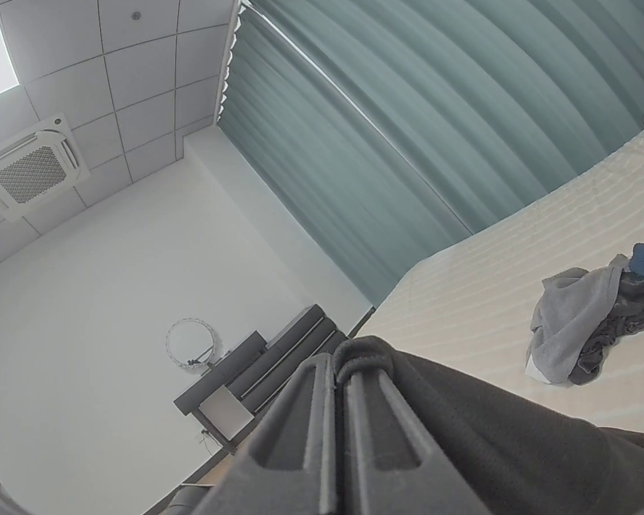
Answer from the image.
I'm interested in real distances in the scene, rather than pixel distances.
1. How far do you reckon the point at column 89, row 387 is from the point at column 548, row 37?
about 437 cm
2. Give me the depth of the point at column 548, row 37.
about 89 cm
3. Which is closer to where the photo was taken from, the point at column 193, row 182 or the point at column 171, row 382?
the point at column 171, row 382
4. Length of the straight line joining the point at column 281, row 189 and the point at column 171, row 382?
about 232 cm
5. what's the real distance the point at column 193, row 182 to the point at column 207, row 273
about 112 cm
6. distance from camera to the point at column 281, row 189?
about 316 cm
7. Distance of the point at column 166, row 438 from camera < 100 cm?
no
